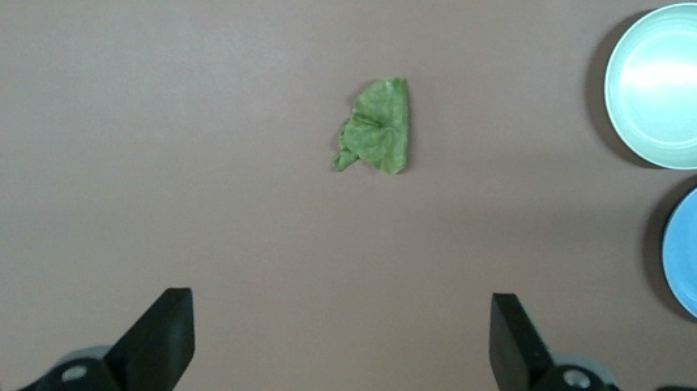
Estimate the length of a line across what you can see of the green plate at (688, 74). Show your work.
Physical size ~ 19.9 cm
Edge pixels: (687, 3), (687, 168)
Apparent size = 168 - 3 = 165 px
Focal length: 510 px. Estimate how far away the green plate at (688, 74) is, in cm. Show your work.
Distance from the camera = focal length * physical size / apparent size = 510 * 19.9 / 165 = 61.5 cm
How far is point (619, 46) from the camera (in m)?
0.594
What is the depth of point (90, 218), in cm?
62.6
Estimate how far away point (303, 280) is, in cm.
63.1
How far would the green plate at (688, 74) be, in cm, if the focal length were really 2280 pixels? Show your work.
Distance from the camera = focal length * physical size / apparent size = 2280 * 19.9 / 165 = 275.0 cm
